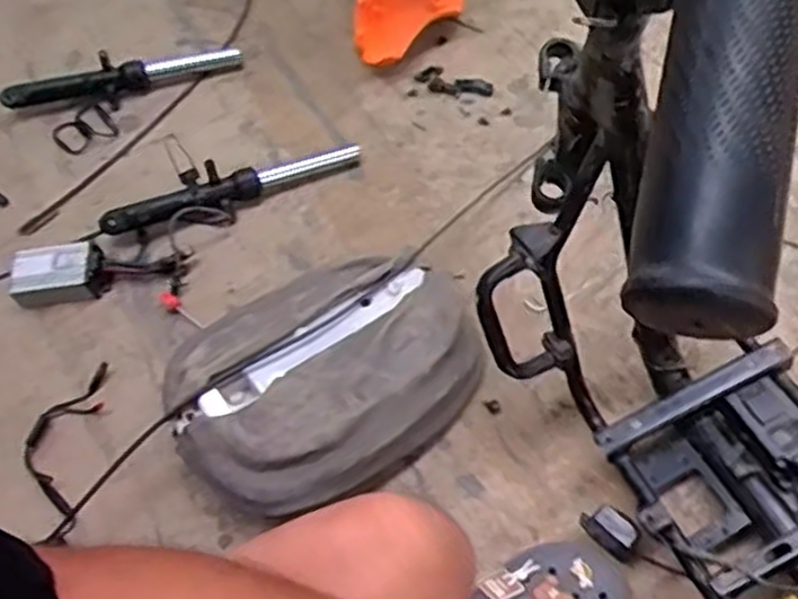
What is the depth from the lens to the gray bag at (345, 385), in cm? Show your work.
Edges: (180, 458), (469, 313)
Real span across the view ≈ 35.1 cm
Span in the image = √((469 − 180)² + (458 − 313)²) = 323 px
Focal length ≈ 820 px
Distance from the camera = focal length × real span / span in the image = 820 × 35.1 / 323 = 89.1 cm
